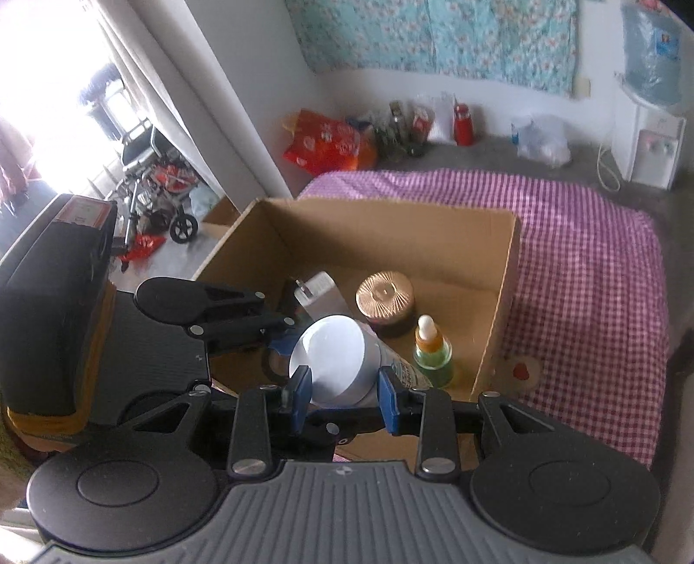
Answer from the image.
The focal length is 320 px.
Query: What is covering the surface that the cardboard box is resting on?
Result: It is covered by a purple and white checkered cloth.
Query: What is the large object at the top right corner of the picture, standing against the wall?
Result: It is a water dispenser with a big blue water jug on top.
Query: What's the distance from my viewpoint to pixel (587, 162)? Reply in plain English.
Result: Close to 36.8 inches.
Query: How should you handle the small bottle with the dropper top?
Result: Grip it gently around its body and keep it upright, without squeezing the soft dropper bulb.
